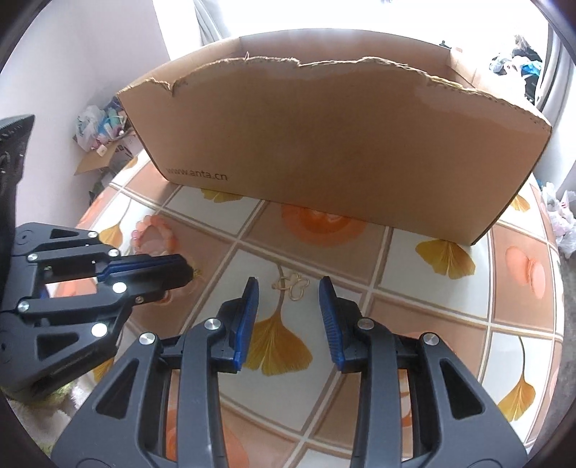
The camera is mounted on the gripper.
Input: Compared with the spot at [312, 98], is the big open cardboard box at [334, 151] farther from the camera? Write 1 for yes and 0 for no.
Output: 1
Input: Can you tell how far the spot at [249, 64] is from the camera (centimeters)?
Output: 7.8cm
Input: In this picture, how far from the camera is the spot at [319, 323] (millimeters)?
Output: 114mm
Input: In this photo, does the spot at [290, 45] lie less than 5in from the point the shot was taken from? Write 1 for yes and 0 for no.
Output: 0
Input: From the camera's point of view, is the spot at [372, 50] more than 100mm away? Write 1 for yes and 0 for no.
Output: 1
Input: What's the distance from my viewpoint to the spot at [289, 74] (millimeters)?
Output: 79mm
